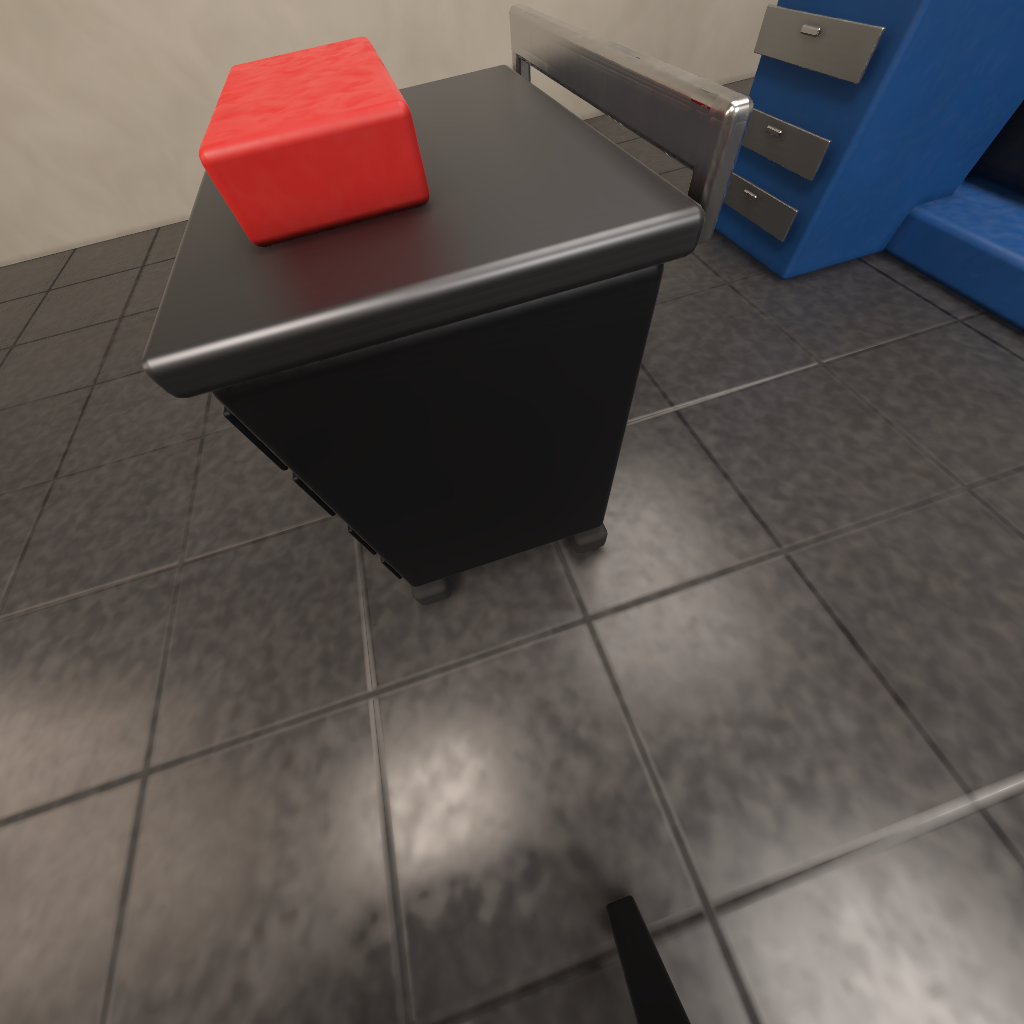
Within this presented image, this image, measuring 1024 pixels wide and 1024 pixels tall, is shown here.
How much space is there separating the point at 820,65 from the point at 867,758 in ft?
6.834

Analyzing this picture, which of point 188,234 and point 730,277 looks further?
point 730,277

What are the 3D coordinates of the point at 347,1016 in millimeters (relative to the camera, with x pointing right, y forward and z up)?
(-311, 700, -955)

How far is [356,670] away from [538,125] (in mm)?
1205

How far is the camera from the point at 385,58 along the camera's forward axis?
7.812 ft

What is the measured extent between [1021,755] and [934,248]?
73.64 inches

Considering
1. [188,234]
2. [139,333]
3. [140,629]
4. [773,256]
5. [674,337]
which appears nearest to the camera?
[188,234]

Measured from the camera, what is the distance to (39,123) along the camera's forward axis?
7.206 feet

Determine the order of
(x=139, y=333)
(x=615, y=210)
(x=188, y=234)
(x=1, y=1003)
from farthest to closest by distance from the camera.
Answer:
(x=139, y=333) > (x=1, y=1003) > (x=188, y=234) > (x=615, y=210)

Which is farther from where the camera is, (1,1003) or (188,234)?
(1,1003)

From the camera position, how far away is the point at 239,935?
77.1 centimetres

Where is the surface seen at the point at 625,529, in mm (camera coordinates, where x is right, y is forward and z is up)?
(350, 1140, -54)

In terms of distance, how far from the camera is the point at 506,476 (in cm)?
70.0

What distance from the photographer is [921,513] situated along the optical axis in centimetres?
107.2

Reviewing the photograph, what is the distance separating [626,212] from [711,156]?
89 mm

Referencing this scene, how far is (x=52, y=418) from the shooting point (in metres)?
1.703

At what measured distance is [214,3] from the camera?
6.726ft

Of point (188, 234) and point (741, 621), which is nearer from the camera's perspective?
point (188, 234)

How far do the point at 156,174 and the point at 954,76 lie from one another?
4.126 meters

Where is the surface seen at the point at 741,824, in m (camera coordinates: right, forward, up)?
(0.483, 0.779, -0.658)

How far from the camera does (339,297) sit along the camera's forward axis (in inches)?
14.56

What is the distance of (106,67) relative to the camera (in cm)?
211.2

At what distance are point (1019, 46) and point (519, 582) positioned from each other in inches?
91.00
